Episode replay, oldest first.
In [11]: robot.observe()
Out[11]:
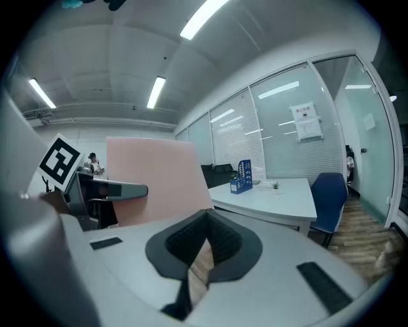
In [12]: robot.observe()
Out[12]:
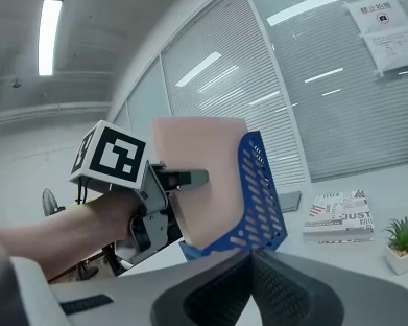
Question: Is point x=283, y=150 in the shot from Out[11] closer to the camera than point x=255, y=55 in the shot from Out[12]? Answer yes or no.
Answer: No.

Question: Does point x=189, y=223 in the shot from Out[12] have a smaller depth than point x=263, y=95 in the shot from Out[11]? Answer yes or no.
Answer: Yes.

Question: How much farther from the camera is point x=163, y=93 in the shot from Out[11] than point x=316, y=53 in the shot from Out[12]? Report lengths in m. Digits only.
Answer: 2.2

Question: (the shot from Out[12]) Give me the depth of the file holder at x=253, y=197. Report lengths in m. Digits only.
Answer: 0.3

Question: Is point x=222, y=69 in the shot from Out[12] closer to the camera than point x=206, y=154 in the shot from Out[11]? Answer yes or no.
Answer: Yes.

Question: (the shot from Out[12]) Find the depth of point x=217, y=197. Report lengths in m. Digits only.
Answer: 0.3

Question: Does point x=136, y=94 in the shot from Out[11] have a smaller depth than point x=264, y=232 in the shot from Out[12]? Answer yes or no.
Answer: No.

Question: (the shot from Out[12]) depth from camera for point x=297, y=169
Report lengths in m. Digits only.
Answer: 0.8

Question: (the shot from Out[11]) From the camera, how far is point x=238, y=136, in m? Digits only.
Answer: 1.7

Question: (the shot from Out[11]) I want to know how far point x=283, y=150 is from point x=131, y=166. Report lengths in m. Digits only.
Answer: 1.6

